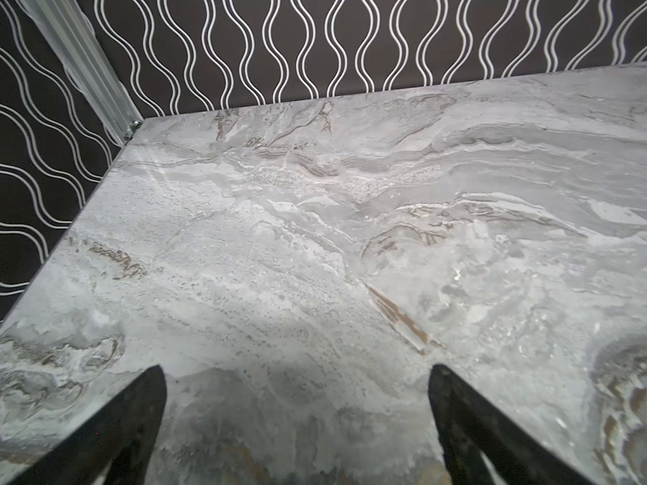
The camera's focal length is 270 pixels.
distance from camera to the spot at column 85, row 369 in inches? Leave out the unit. -> 6.5
In terms of distance from the camera, does the spot at column 455, row 205 exceed the spot at column 366, row 332? -> yep
What's the camera's distance to the spot at column 46, row 345 in inches? Leave out the unit. -> 6.9
